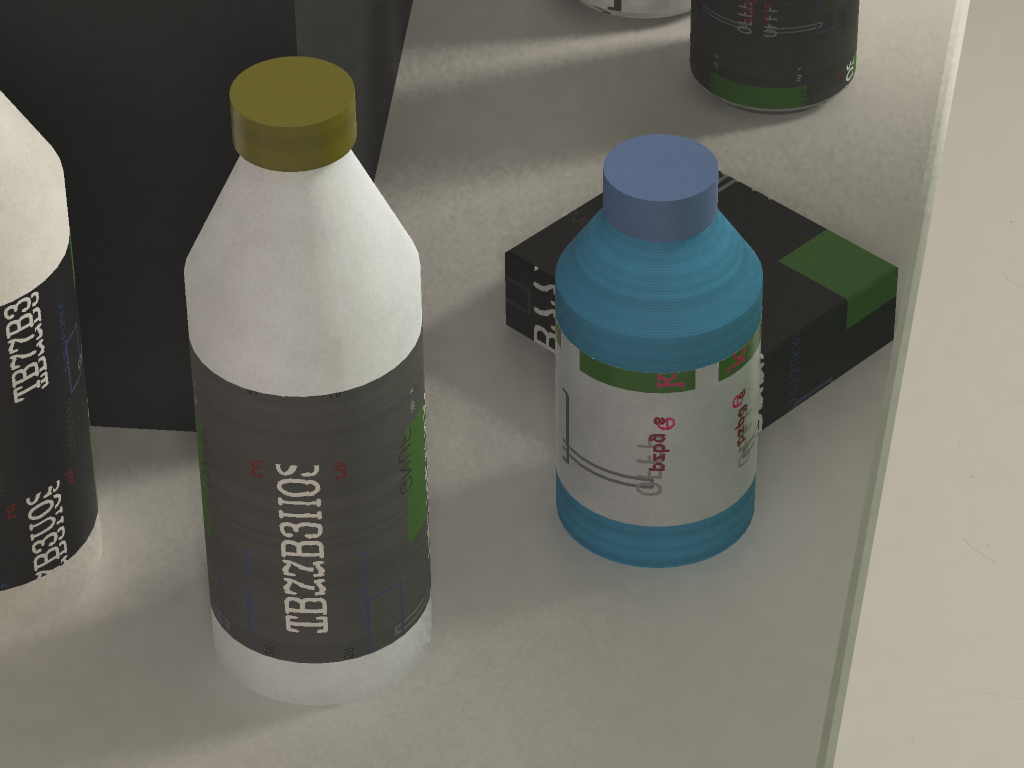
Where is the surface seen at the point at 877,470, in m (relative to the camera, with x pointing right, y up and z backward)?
(0.103, -0.024, -1.078)

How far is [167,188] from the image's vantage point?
3.407ft

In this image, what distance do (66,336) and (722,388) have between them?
0.566 ft

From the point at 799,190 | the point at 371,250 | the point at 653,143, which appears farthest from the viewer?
the point at 799,190

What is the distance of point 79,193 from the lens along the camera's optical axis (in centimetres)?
104.2

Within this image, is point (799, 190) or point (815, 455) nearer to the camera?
point (815, 455)

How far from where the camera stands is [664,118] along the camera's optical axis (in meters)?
1.210

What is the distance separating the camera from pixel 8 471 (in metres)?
0.994

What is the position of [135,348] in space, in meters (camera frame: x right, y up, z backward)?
(-0.106, 0.010, -1.075)

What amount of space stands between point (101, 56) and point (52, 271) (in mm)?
71

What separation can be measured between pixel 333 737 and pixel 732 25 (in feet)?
1.001

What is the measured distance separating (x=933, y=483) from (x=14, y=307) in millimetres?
1383

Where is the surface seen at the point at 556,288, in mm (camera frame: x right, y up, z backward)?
(12, 25, -1014)

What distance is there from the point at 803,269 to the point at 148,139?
0.650 feet

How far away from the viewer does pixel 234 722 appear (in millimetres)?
998

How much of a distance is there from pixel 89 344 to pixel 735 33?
24.2 cm

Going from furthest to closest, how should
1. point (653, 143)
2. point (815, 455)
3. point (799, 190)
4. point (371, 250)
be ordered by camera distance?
1. point (799, 190)
2. point (815, 455)
3. point (653, 143)
4. point (371, 250)

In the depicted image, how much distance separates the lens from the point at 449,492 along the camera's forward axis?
1.070 metres

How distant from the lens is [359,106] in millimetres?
1141

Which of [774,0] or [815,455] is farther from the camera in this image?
[774,0]

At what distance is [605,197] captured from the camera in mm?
995

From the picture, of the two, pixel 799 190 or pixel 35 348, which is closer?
pixel 35 348

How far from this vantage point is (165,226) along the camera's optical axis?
104.7 cm
